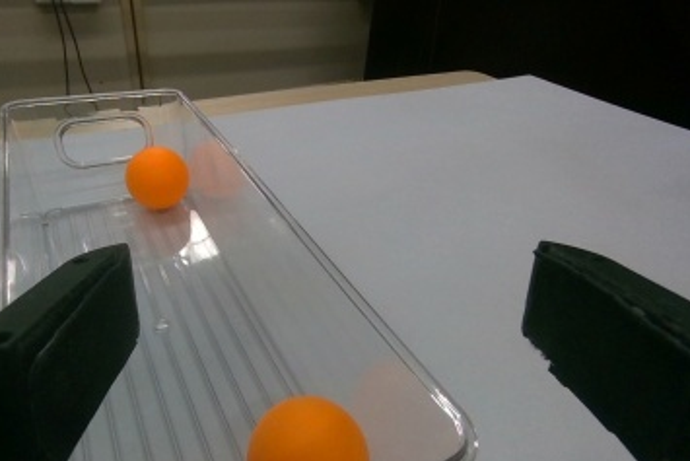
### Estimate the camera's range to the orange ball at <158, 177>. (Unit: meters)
About 0.263 m.

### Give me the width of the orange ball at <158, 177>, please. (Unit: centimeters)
About 3.8 cm.

